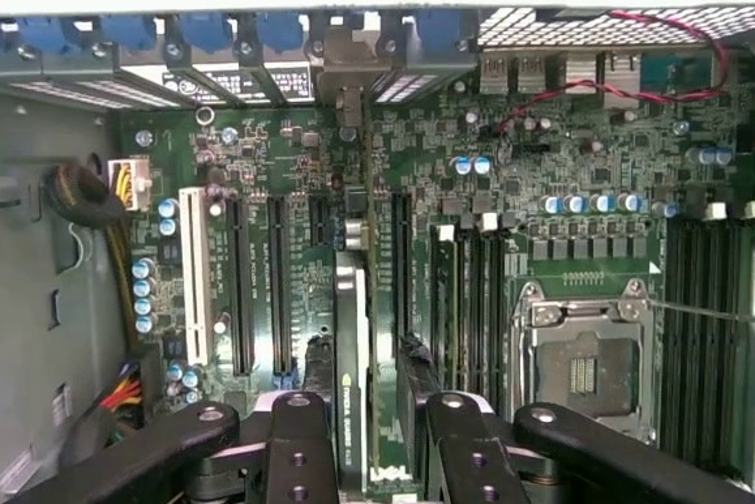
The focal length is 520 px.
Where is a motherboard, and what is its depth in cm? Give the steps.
Position in the image: (307, 246)
Opposite edges: (137, 325), (745, 237)
Apparent span = √((745 − 137)² + (325 − 237)²) = 614 px
Actual span ≈ 31.3 cm
Distance = focal length × actual span / apparent span = 520 × 31.3 / 614 = 26.5 cm
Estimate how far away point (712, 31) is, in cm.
20.2
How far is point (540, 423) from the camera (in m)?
0.097
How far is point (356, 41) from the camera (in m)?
0.145
